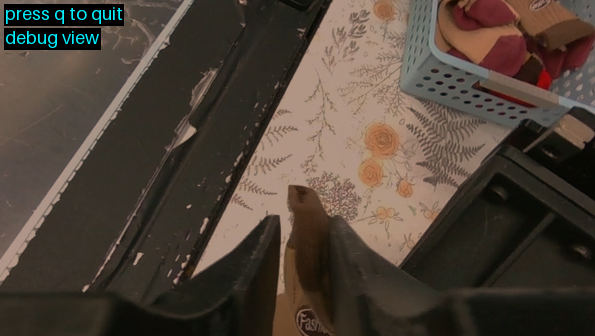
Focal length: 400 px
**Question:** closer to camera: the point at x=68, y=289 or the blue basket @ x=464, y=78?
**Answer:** the point at x=68, y=289

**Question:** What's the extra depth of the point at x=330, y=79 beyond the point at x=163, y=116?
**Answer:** about 6.0 centimeters

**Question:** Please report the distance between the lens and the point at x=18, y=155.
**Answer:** about 33.9 centimeters

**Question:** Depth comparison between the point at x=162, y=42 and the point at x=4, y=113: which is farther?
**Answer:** the point at x=162, y=42

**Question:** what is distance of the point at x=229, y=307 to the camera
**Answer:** about 6.7 centimeters

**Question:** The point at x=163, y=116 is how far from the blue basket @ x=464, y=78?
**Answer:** about 29.9 centimeters

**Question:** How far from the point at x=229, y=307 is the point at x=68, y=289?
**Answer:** about 30.7 centimeters

